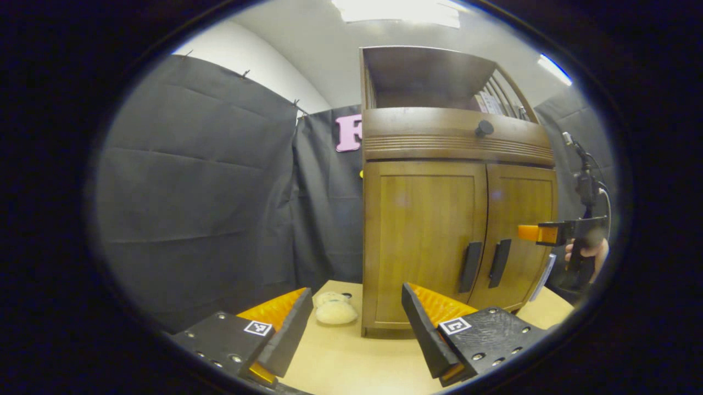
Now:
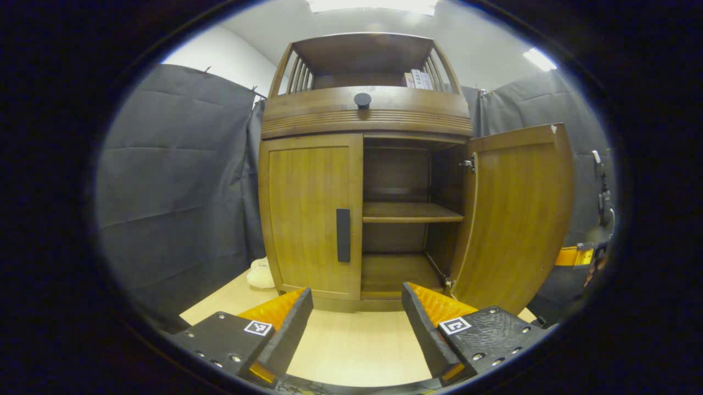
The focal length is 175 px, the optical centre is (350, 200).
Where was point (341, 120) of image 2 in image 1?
[463, 147]
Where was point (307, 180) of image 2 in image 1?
[432, 211]
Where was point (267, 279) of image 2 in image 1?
[341, 314]
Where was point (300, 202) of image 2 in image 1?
[422, 235]
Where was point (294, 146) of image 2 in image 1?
[415, 172]
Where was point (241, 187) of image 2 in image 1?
[291, 211]
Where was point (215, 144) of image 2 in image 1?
[260, 160]
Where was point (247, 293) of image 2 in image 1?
[318, 331]
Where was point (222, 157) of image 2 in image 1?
[268, 176]
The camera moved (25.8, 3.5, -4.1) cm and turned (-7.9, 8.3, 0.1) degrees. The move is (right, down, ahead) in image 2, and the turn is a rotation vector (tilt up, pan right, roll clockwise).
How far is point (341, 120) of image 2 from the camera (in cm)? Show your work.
Same point in image 1: (463, 147)
Lens distortion: too large to triangulate
Depth ≈ 42.9 cm
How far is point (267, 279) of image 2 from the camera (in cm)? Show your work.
Same point in image 1: (341, 314)
Lens distortion: too large to triangulate
Depth ≈ 64.4 cm
